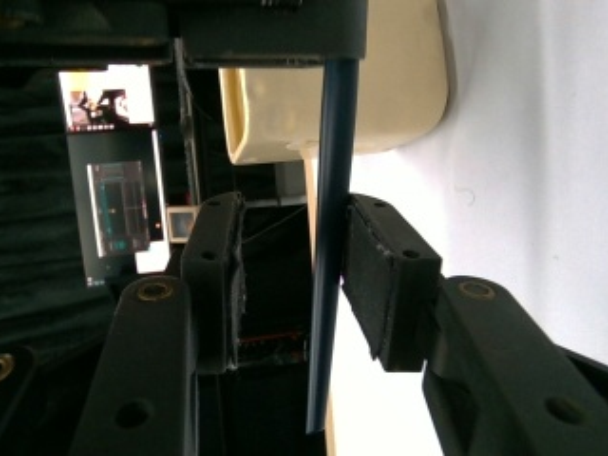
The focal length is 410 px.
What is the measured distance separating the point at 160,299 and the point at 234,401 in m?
1.529

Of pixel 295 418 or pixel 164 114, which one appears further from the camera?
pixel 164 114

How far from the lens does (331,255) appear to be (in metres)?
0.104

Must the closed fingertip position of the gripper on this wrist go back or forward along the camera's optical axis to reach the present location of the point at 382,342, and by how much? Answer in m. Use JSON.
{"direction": "back", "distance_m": 0.027}

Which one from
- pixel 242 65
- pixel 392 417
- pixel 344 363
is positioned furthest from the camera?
pixel 344 363

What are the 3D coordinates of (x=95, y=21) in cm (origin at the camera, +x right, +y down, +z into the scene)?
(-3.1, -3.1, 5.9)

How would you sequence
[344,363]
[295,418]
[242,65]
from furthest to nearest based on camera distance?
[295,418] > [344,363] > [242,65]

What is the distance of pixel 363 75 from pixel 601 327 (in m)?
0.141

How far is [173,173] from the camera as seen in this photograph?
1.784 meters

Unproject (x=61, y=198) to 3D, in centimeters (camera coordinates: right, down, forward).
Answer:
(-113.3, -13.8, 183.0)

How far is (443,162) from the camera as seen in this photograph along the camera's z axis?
0.774 ft

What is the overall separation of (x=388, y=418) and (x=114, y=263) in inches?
56.72

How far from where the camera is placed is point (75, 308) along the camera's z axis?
1.863 metres

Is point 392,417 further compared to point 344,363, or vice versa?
point 344,363

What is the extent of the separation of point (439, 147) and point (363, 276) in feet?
0.550

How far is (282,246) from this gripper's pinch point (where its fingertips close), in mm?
1838

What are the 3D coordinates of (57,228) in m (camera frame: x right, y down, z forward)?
(-1.153, 0.004, 1.831)

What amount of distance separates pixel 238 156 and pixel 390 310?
0.525 ft

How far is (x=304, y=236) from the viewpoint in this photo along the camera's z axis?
197.4 centimetres

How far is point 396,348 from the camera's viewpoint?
84 mm

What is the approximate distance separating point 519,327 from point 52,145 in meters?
2.154

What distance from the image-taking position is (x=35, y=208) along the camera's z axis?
180.5 centimetres

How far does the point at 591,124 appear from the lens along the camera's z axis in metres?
0.154

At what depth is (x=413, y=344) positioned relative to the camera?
0.277 ft

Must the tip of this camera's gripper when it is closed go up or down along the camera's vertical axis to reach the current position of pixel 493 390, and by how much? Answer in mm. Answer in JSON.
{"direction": "down", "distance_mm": 20}

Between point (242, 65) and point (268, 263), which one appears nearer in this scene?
point (242, 65)

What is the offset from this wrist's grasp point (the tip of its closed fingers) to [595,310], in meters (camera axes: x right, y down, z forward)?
(0.107, 0.028, 0.049)
